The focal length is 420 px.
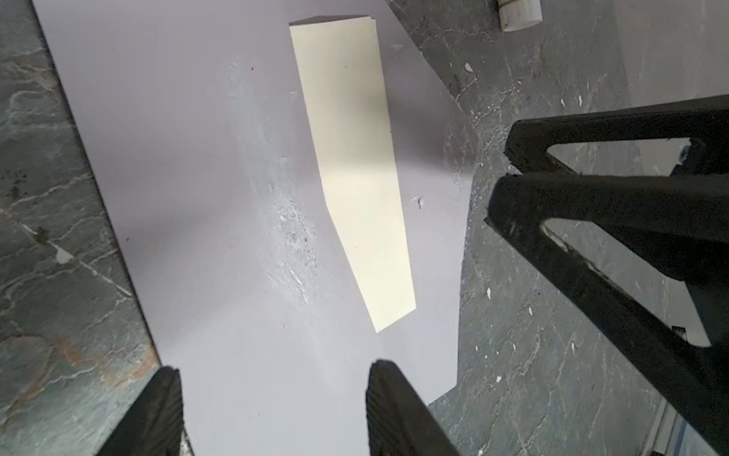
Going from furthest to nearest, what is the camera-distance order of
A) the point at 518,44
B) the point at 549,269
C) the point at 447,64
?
1. the point at 518,44
2. the point at 447,64
3. the point at 549,269

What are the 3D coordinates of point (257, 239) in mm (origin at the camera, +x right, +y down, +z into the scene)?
(-40, 4, 154)

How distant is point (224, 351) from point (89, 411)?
0.143 feet

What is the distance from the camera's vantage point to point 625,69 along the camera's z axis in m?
0.567

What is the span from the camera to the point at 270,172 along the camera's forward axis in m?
0.159

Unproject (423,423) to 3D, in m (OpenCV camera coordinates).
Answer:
(0.009, 0.032, 0.088)

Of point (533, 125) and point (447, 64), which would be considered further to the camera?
point (447, 64)

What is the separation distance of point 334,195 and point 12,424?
12.8 cm

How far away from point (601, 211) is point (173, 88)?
0.128 meters

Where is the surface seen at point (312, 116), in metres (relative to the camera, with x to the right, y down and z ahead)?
(-0.022, -0.044, 0.174)

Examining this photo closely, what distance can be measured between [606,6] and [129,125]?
579 mm

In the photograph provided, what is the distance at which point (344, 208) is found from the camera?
18.9 cm

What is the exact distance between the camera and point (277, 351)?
6.42 inches

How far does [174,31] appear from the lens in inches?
4.96

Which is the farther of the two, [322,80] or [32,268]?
[322,80]

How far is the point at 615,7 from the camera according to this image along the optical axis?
0.600 metres

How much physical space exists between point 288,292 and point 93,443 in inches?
2.98

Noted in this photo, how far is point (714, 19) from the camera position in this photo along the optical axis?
0.558 m

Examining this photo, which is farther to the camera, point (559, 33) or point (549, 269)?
point (559, 33)

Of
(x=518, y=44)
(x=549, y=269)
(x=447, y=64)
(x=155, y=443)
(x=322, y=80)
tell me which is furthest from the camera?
(x=518, y=44)

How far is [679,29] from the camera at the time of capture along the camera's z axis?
0.578 metres

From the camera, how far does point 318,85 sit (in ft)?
0.581
